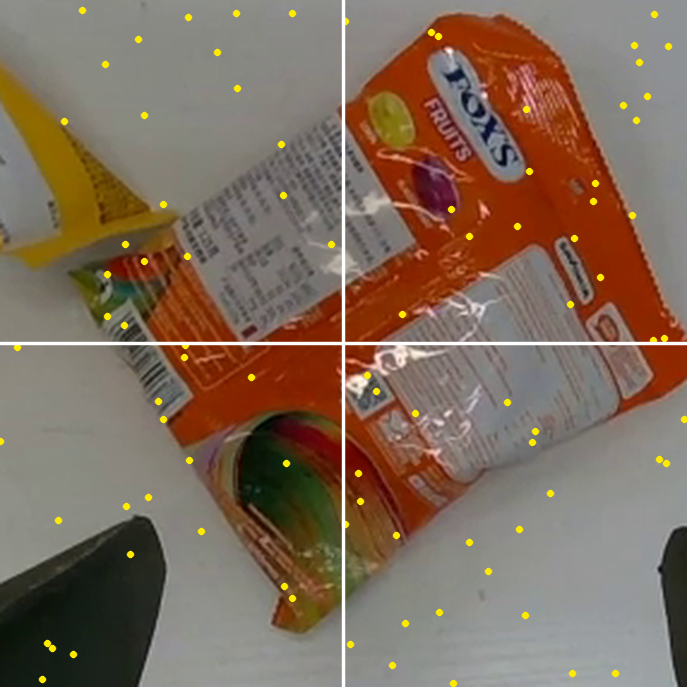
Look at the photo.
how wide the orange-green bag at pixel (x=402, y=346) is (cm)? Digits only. 15.5
